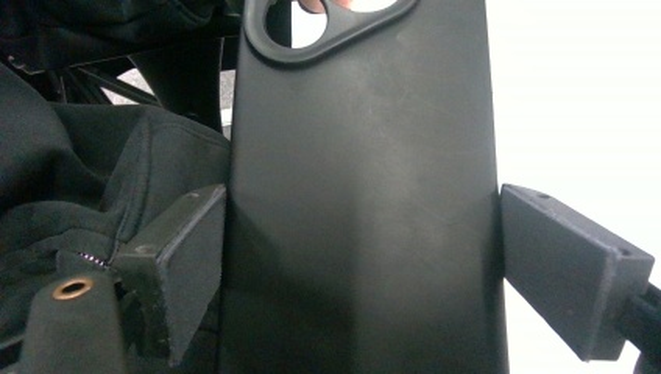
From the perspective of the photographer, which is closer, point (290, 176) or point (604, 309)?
point (604, 309)

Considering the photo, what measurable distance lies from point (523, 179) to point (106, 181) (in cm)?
31.6

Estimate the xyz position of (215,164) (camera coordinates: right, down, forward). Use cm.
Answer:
(-9.3, -1.8, 27.6)

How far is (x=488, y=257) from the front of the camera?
0.08 m

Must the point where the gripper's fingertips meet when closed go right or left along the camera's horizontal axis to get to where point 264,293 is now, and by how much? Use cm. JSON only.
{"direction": "left", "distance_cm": 2.5}

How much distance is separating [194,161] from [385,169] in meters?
0.21

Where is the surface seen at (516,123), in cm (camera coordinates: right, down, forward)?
(15.2, -5.1, 27.4)

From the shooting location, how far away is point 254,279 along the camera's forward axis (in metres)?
0.08

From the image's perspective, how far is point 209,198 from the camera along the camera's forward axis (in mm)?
84

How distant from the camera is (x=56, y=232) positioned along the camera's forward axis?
0.578ft

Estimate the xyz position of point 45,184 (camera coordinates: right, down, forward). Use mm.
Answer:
(-186, -1, 220)

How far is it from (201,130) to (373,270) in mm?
251

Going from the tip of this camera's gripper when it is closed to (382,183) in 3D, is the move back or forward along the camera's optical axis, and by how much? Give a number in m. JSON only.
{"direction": "back", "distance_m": 0.027}

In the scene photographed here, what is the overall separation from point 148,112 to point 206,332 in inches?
7.72

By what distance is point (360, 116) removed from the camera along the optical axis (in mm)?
89

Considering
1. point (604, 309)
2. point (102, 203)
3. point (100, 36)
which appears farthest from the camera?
point (100, 36)

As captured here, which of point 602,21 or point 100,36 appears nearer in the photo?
point 100,36

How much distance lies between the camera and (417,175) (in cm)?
8.6

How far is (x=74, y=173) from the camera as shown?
241 millimetres

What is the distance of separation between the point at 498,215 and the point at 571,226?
20 mm

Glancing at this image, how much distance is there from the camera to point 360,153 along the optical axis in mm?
87

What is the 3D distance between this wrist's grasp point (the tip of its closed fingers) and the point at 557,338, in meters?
0.15

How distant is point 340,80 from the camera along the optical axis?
0.09 m

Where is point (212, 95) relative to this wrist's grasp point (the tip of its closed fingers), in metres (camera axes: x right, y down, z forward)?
(-0.161, -0.124, 0.326)

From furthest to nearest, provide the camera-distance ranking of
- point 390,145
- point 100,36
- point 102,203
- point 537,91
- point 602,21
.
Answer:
1. point 602,21
2. point 100,36
3. point 537,91
4. point 102,203
5. point 390,145

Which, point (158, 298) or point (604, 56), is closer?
point (158, 298)

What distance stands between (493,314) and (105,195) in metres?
0.24
